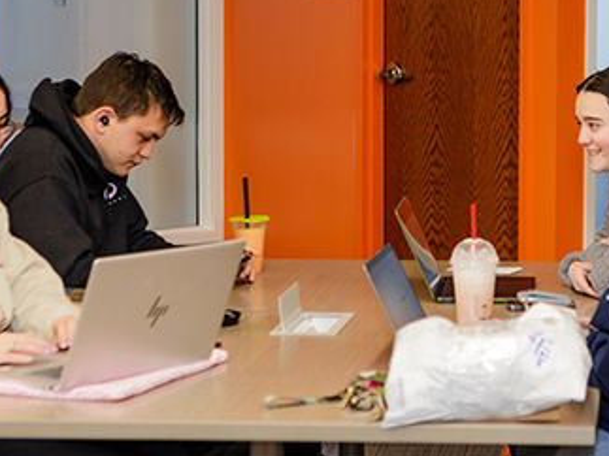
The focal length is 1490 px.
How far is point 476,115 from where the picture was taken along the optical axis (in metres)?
6.84

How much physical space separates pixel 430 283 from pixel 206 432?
124 centimetres

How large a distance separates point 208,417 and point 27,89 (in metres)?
3.75

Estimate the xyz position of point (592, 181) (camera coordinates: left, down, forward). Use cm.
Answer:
(-121, -19, 625)

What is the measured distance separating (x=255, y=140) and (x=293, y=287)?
152 inches

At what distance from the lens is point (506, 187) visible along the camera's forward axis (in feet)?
22.5

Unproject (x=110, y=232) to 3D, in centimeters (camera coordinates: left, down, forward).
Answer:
(43, 1, 333)

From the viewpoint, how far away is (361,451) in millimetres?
3063

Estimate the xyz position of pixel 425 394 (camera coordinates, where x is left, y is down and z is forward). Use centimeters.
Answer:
(-15, 20, 182)

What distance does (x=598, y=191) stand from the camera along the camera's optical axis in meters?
6.19

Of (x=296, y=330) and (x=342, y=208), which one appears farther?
(x=342, y=208)

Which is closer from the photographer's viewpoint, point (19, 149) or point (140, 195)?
point (19, 149)

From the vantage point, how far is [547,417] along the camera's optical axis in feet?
6.15

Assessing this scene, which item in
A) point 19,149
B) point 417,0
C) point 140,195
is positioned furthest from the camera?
point 417,0

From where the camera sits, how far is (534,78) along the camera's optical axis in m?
6.48

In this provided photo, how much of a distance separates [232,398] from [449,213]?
16.3 feet

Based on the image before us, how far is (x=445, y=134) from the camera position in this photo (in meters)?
6.88

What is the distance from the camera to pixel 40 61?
214 inches

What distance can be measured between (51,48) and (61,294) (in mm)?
3017

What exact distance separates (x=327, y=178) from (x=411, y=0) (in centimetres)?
91

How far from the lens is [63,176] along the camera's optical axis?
310cm

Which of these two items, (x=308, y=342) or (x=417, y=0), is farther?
(x=417, y=0)

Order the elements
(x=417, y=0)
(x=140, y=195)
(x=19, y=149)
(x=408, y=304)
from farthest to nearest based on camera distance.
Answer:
(x=417, y=0)
(x=140, y=195)
(x=19, y=149)
(x=408, y=304)
